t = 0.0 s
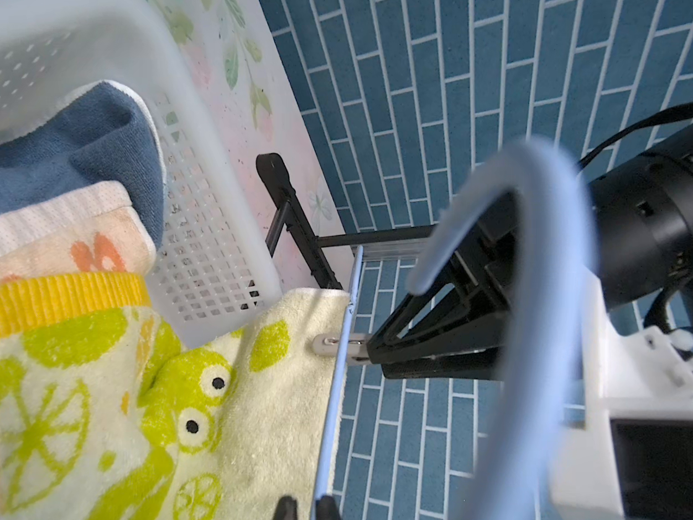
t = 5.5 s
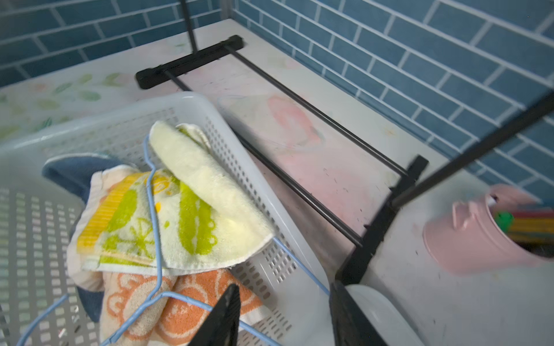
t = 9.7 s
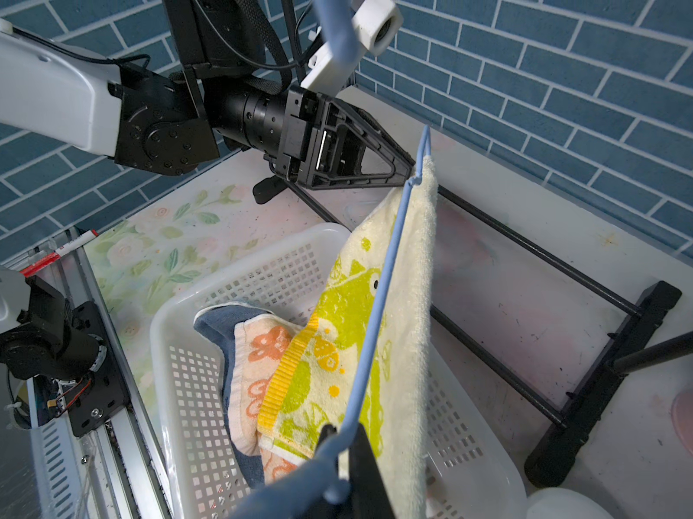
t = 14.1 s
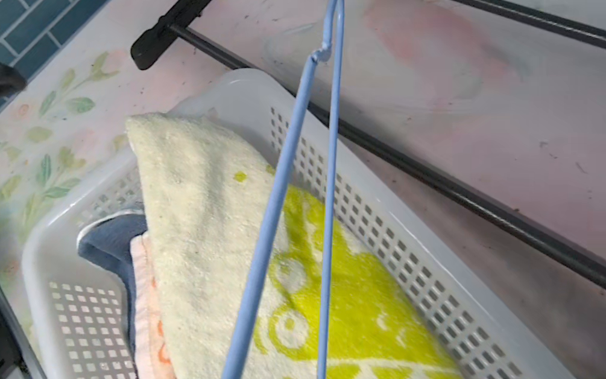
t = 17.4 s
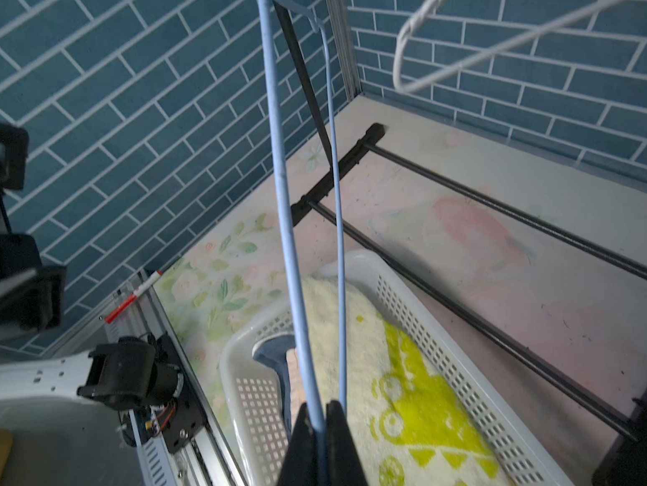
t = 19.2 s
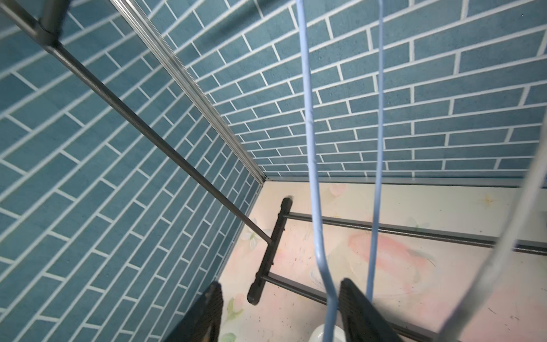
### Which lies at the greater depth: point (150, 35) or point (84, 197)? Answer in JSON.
{"estimate": "point (150, 35)"}

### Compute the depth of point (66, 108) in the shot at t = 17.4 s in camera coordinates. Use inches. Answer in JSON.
{"estimate_in": 18.3}

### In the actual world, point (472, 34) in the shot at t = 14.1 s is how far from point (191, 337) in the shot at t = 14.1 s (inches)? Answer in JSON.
{"estimate_in": 15.6}

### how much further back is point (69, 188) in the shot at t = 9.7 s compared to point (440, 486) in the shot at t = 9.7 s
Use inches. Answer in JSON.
{"estimate_in": 9.2}

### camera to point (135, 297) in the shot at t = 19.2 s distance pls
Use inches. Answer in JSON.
{"estimate_in": 19.6}

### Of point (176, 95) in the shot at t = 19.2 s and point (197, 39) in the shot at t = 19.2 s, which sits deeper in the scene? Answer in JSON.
{"estimate": "point (176, 95) in the shot at t = 19.2 s"}

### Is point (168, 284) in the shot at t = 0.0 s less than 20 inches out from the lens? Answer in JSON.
{"estimate": true}

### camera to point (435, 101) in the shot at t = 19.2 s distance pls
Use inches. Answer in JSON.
{"estimate_in": 15.3}

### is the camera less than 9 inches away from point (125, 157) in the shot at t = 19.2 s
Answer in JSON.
{"estimate": false}

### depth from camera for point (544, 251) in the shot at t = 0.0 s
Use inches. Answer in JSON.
{"estimate_in": 2.9}

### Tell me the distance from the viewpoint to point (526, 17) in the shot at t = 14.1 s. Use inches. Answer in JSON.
{"estimate_in": 18.0}

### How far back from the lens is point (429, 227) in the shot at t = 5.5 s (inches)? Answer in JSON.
{"estimate_in": 13.2}

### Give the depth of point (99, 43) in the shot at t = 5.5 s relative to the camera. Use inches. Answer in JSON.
{"estimate_in": 20.6}

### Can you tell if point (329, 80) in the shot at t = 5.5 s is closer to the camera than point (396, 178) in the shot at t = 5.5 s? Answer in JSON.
{"estimate": false}

